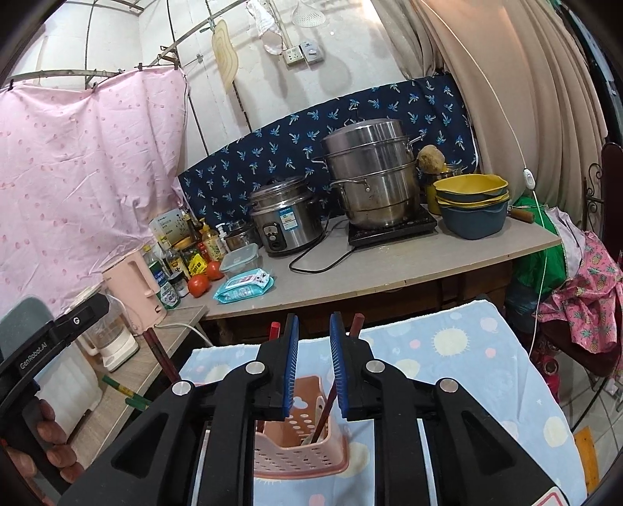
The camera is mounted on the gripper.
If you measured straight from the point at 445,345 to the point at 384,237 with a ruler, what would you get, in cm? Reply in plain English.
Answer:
About 41.9 centimeters.
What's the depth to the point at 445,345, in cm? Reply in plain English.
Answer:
I'd say 34.2 centimeters.
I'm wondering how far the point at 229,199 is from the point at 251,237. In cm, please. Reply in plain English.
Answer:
Around 27.3 centimeters.
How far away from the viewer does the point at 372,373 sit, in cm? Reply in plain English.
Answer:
It's about 7.2 centimeters away.
